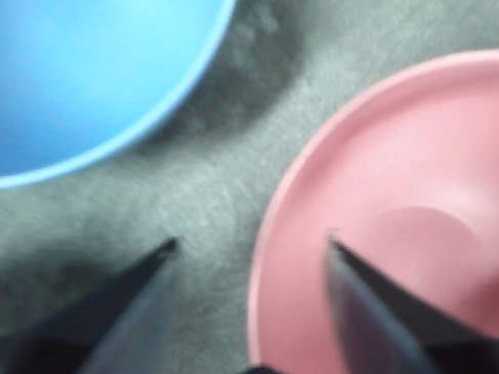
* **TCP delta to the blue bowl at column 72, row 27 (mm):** 76 left, 54 up and 86 forward
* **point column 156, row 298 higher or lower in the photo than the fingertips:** lower
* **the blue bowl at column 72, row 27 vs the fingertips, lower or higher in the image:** higher
